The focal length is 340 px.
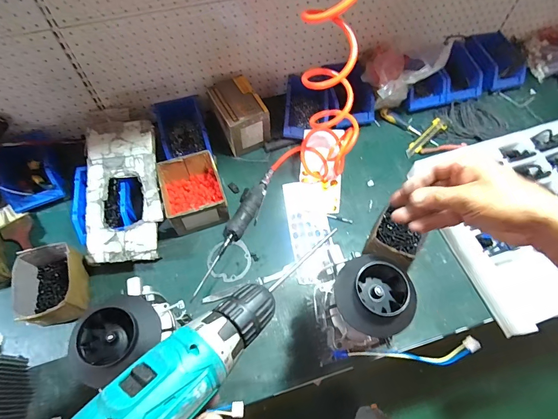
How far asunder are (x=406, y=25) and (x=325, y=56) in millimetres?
233

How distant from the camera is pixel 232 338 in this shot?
0.256 metres

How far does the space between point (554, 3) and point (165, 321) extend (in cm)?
143.8

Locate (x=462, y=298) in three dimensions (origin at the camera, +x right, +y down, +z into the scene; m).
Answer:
(0.410, 0.199, 0.765)

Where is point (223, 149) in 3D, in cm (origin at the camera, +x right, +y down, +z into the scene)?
(-15.2, -16.4, 94.5)

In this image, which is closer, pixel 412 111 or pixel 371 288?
pixel 371 288

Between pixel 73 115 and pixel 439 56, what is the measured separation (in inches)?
36.68

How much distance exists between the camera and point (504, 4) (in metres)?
0.990

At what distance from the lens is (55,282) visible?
770 millimetres

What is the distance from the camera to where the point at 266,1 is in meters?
0.769

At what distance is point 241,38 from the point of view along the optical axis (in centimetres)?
83.3

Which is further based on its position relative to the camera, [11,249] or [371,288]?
[11,249]

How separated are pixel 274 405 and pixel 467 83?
127.7cm

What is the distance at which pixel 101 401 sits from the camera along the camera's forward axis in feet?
0.683

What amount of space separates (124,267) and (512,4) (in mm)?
1288

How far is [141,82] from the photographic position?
851 millimetres

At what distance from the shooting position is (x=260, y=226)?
0.840m

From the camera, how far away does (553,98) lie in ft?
3.443

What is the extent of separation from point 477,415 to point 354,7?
1528mm

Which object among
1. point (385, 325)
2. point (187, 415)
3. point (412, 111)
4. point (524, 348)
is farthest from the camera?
point (524, 348)

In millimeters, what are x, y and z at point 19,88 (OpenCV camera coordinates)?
(-588, -274, 774)

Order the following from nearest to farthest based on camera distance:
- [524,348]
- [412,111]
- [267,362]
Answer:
[267,362]
[412,111]
[524,348]

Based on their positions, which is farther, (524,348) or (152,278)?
(524,348)
